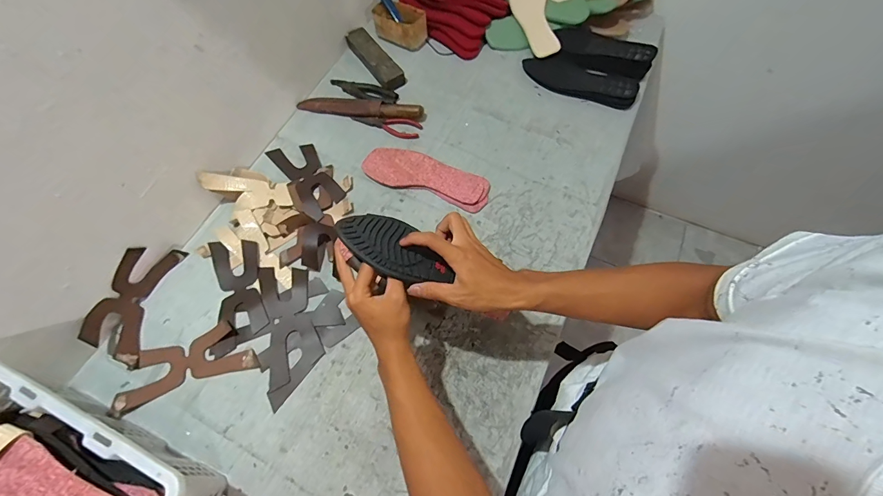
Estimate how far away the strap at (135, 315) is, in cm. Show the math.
Endpoints: (180, 250), (128, 367)
Real size ≈ 21.4 cm
Size in the image = sqrt((180 - 128)^2 + (367 - 250)^2) = 128 px
Focal length ≈ 380 px
Distance from the camera = focal length * real size / size in the image = 380 * 21.4 / 128 = 63.5 cm
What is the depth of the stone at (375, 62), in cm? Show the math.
Endpoints: (350, 30), (400, 87)
Real size ≈ 17.4 cm
Size in the image = sqrt((400 - 350)^2 + (87 - 30)^2) = 76 px
Distance from the camera = focal length * real size / size in the image = 380 * 17.4 / 76 = 87.0 cm
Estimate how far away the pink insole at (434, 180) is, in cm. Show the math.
Endpoints: (364, 158), (488, 197)
Real size ≈ 25.7 cm
Size in the image = sqrt((488 - 364)^2 + (197 - 158)^2) = 130 px
Distance from the camera = focal length * real size / size in the image = 380 * 25.7 / 130 = 75.1 cm
